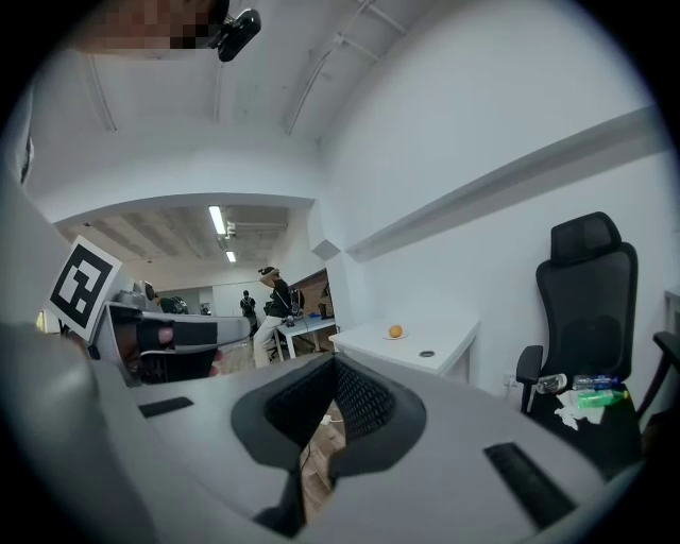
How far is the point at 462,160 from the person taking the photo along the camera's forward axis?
629 millimetres

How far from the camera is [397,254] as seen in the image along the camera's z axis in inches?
50.65

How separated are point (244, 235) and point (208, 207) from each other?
77.17 inches

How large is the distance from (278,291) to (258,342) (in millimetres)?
847

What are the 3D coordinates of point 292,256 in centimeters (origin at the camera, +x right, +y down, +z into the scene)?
(-102.8, -34.2, 342.8)

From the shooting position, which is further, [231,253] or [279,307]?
[231,253]

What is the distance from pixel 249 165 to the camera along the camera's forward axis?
1.417 meters

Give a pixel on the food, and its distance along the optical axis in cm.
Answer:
[395,333], 85.4 cm

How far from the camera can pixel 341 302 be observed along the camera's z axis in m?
1.756

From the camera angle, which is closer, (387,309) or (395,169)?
(395,169)

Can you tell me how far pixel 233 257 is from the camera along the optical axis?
16.236 ft

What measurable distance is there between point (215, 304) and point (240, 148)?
5272 mm

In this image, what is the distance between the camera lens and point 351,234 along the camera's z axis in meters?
1.535

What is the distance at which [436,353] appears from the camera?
56.0 centimetres

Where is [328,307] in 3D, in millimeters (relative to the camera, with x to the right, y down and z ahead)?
(-145, 479, 2131)

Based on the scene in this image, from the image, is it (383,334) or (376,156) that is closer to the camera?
(383,334)

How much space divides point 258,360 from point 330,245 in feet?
6.313

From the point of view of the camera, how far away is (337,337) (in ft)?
3.712
